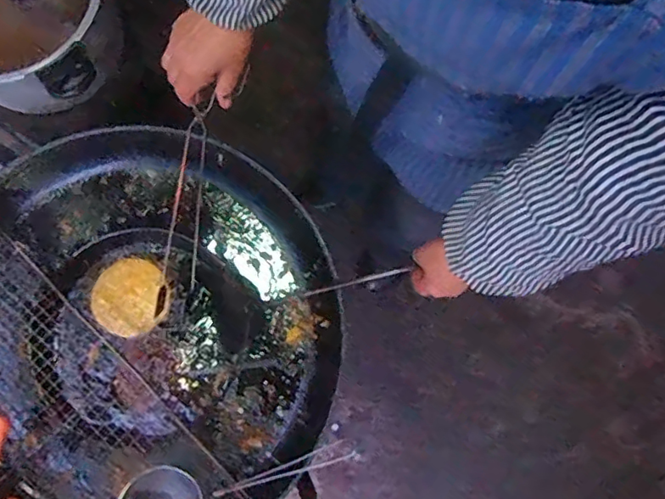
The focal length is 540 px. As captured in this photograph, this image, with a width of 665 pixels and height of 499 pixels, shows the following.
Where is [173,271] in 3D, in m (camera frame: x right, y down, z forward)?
(-0.230, 0.031, 0.764)

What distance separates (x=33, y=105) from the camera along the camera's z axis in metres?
0.801

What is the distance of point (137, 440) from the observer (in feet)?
2.330

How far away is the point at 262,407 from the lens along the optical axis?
730 mm

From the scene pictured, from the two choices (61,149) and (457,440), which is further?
(457,440)

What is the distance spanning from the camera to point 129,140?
72.8 cm

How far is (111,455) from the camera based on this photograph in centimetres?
69.9

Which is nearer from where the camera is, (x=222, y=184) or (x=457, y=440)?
(x=222, y=184)

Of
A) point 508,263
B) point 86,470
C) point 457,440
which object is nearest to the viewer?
point 508,263

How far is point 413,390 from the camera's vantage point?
4.517ft

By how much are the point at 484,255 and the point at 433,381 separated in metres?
0.934

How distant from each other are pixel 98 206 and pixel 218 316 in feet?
0.761

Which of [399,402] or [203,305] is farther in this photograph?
[399,402]

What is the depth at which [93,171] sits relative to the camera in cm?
73.4

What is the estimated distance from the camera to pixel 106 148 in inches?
28.64

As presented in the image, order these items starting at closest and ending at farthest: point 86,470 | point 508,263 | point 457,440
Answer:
1. point 508,263
2. point 86,470
3. point 457,440

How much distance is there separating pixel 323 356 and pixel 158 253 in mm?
279

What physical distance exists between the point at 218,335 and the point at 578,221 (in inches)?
19.78

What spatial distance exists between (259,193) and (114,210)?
0.213m

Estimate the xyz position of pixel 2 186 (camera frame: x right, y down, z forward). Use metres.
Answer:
(-0.447, -0.085, 0.698)

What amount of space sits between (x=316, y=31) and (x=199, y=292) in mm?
668

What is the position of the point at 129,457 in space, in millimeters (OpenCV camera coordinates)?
(-266, 271, 701)

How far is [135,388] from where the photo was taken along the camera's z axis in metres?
0.735
